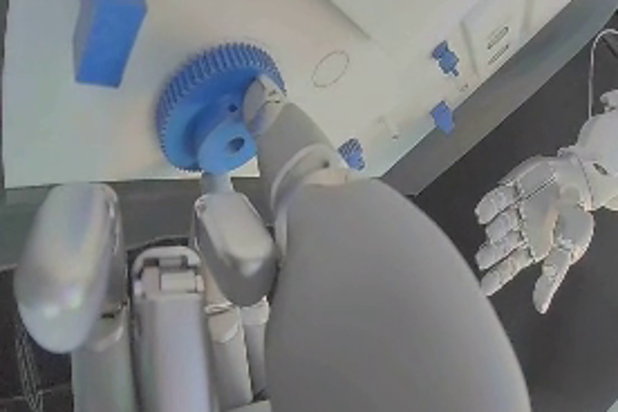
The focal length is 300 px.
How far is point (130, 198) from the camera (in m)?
0.162
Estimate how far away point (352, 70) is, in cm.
16.9
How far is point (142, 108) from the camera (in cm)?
11.3
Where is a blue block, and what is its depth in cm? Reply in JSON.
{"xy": [108, 16], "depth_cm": 5.2}
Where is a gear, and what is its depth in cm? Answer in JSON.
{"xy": [216, 115], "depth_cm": 11.5}
